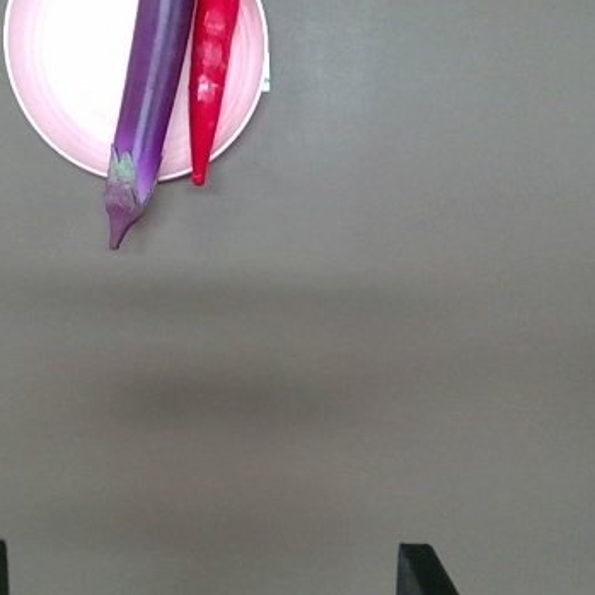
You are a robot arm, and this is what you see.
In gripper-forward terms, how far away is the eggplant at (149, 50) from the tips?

12.4 in.

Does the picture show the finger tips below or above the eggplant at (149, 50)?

Below.

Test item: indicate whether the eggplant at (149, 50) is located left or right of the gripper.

Left.

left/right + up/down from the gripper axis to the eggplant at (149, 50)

Left 2.3 in and up 8.4 in.

